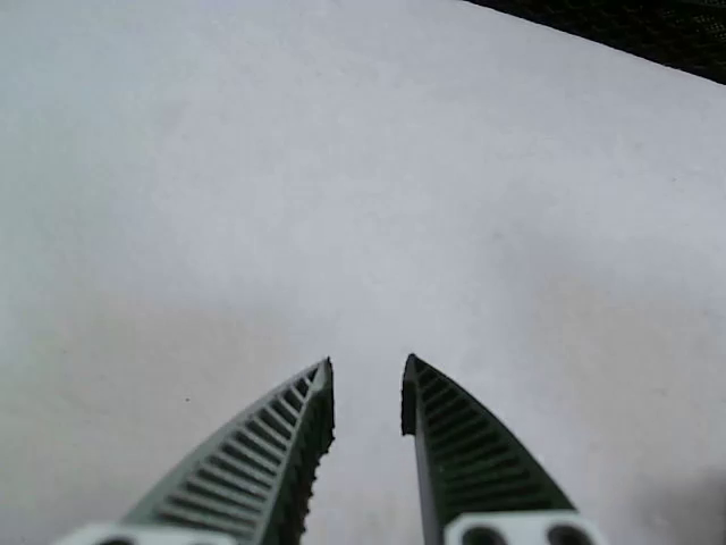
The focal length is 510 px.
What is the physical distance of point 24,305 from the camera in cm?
21.0

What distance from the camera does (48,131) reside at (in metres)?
0.25

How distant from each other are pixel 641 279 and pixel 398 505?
15.6cm

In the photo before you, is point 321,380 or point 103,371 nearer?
point 321,380

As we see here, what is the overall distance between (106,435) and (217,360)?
4.7cm

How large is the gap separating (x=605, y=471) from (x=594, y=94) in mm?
212

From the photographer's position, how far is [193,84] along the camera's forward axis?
0.28m

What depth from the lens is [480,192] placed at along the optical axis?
262 millimetres

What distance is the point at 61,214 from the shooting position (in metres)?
0.23

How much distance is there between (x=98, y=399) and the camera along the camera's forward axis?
19.7cm

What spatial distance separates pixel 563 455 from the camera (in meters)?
0.20

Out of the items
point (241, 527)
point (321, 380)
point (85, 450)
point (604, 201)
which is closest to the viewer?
point (241, 527)

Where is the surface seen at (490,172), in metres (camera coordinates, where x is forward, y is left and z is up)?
(0.268, -0.066, 0.053)

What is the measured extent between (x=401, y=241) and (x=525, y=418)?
95 mm

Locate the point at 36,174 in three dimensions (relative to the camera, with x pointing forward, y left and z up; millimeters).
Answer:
(240, 153, 47)

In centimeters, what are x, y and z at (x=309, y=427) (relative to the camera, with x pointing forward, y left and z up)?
(10.6, 1.1, -3.2)

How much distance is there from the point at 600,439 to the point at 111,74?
0.29 meters

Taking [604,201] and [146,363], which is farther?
[604,201]

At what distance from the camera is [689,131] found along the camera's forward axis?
0.30 m

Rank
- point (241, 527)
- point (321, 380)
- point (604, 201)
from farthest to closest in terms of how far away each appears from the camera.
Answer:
1. point (604, 201)
2. point (321, 380)
3. point (241, 527)

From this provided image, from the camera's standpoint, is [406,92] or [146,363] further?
[406,92]

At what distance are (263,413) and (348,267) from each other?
5.24 inches

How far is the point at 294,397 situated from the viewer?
4.41 inches
